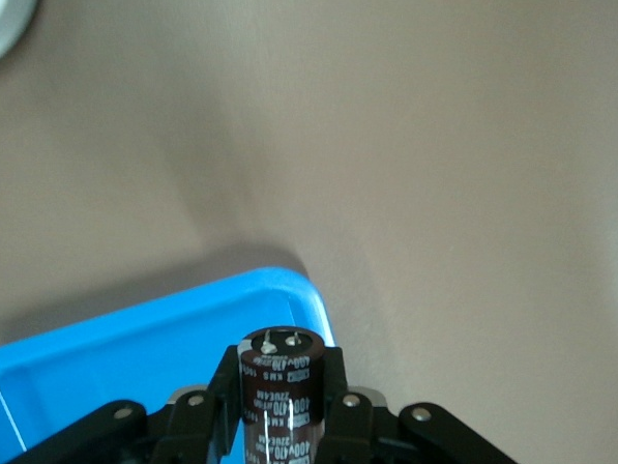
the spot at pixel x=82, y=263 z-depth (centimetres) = 27.7
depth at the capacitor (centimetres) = 12.9
